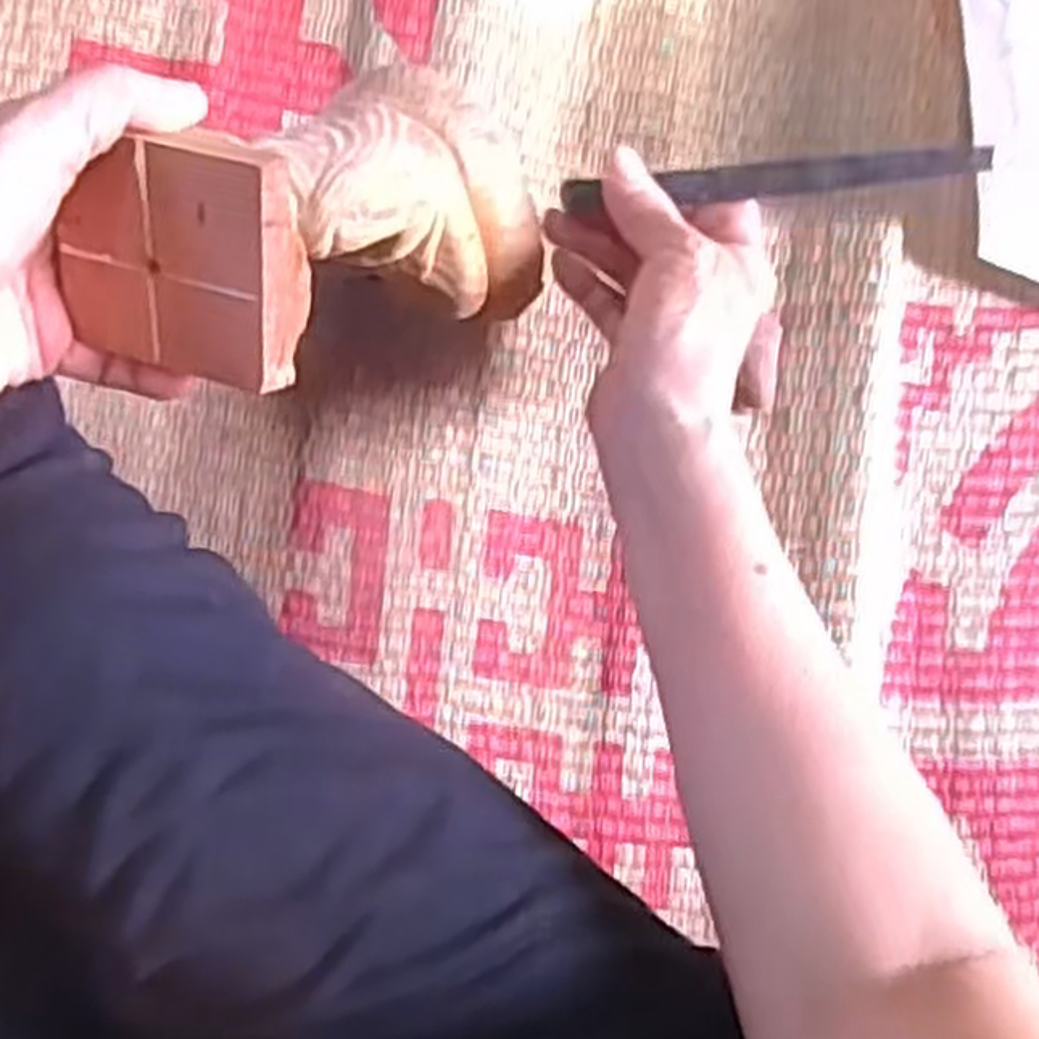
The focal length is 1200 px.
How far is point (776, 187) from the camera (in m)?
0.459
